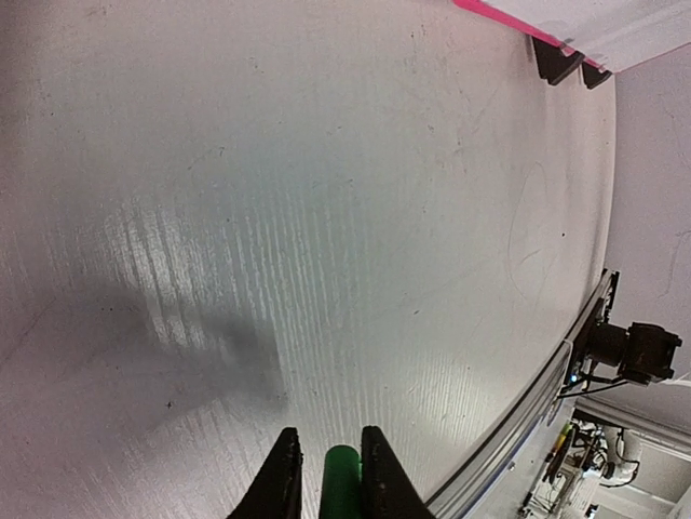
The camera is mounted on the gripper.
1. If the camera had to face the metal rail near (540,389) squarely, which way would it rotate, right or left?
Right
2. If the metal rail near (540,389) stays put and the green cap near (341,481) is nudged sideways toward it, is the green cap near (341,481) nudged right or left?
Right
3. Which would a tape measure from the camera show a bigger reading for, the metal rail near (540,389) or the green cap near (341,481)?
The metal rail
